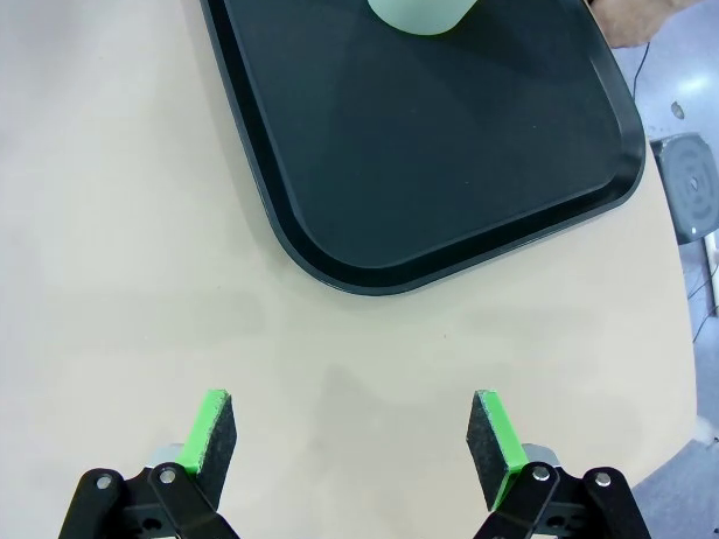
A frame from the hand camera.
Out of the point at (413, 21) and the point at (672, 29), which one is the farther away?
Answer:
the point at (672, 29)
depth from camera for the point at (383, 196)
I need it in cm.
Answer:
23.9 centimetres
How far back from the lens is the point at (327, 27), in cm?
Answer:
23.5 centimetres
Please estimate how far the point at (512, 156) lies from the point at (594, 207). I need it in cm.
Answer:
6.6 centimetres
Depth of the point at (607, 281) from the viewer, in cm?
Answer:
26.4 centimetres
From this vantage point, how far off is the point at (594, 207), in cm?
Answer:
24.8 centimetres
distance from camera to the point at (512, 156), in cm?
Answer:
24.9 centimetres
